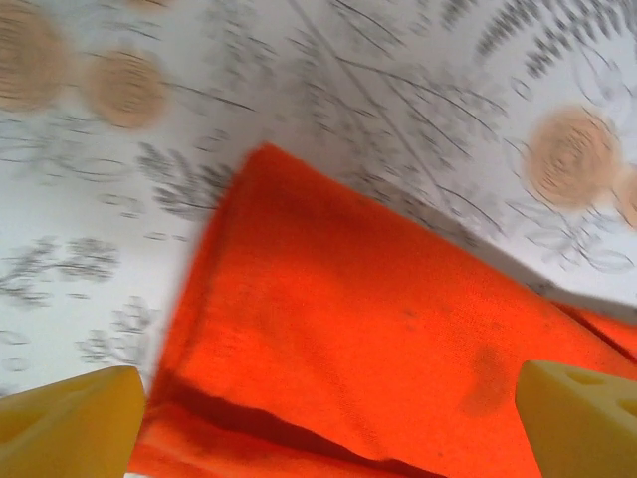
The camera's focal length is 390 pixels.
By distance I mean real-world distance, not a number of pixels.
1. how far away is point (537,341) from point (477,45)
11.8 cm
2. i need the depth for point (477,45)
14.8 cm
3. Where along the depth axis is point (196,350), counting from the camera?
14.8 cm
4. What's the as-the-crow-flies distance from point (244,294) to point (196,350)?
2.8 cm
